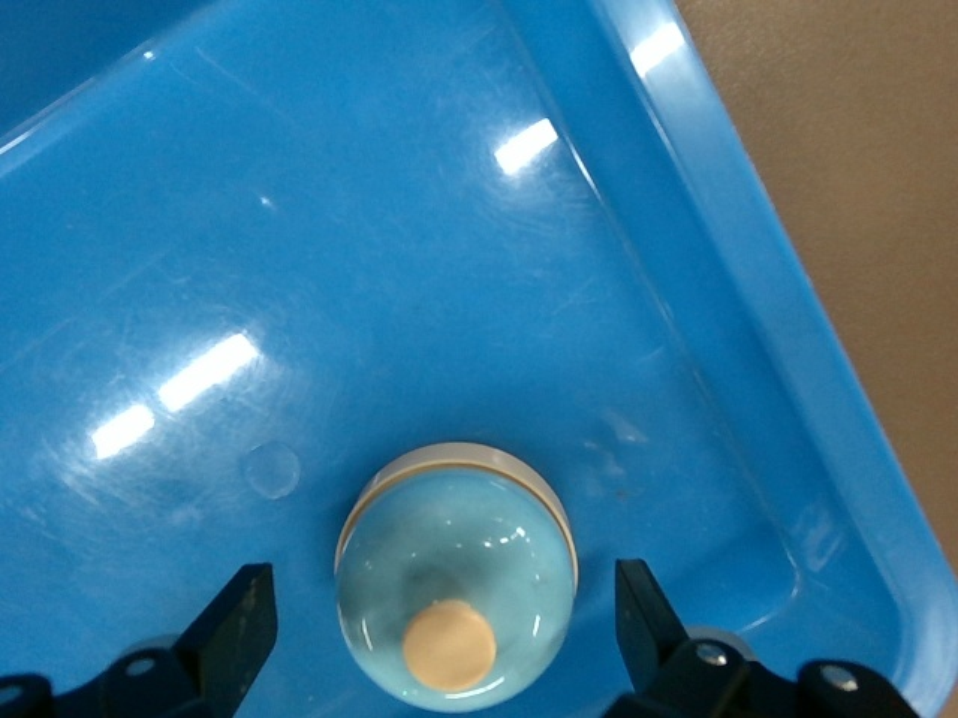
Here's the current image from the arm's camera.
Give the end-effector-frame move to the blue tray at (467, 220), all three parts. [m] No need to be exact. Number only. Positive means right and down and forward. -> +0.01, -0.10, +0.00
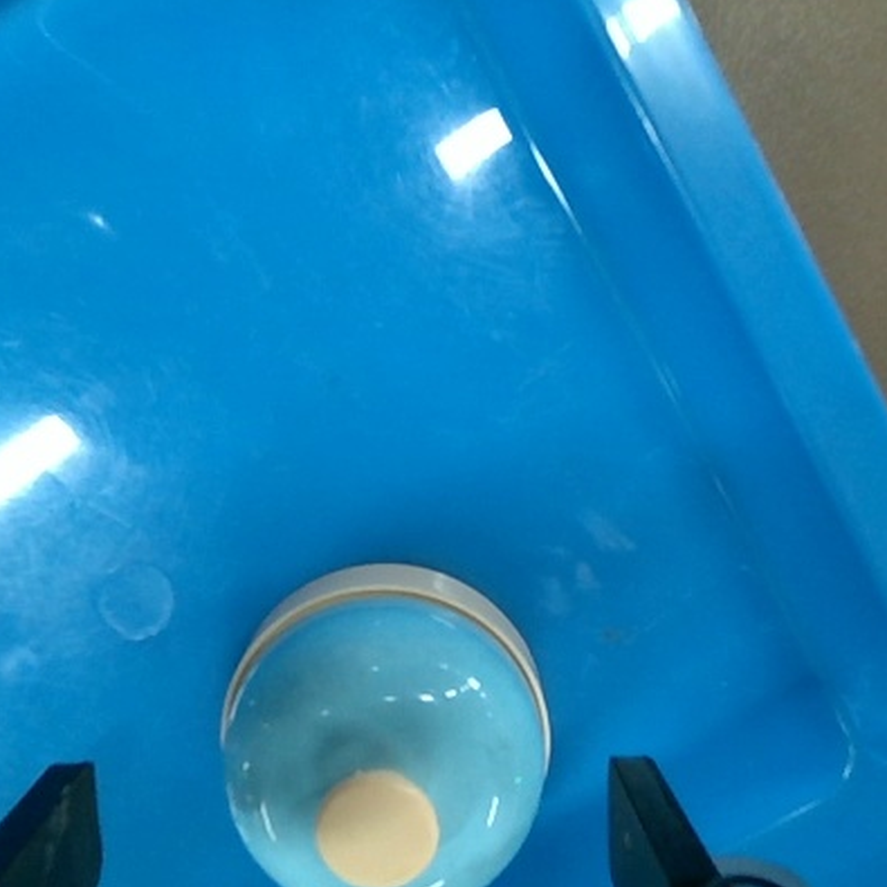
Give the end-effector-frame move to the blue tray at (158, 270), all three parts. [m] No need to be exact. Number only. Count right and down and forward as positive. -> -0.04, -0.10, +0.02
